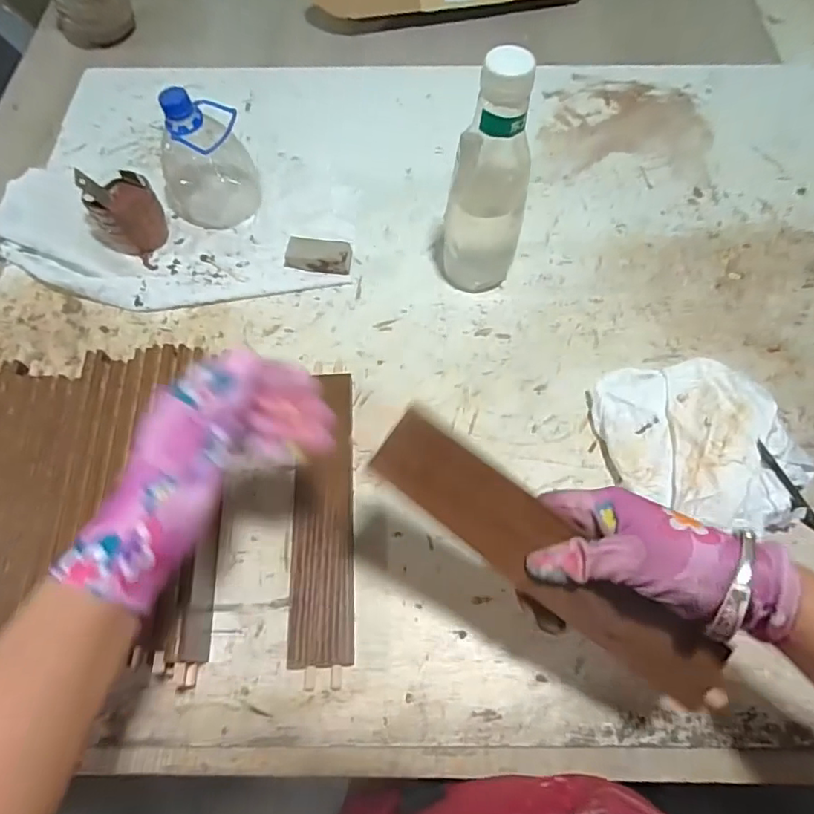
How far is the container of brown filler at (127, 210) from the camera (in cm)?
59.1
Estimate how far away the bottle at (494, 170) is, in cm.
48.8
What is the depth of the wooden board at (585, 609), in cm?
32.3
